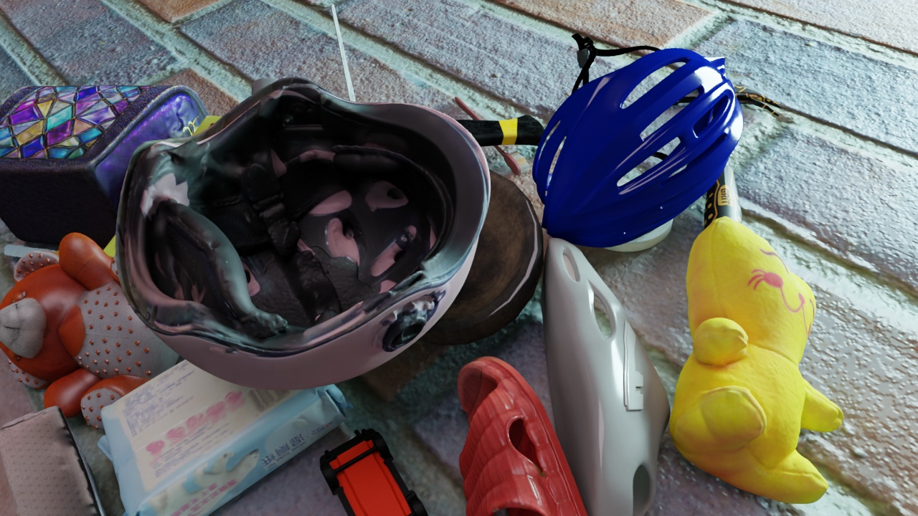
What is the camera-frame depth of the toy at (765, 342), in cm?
48.8
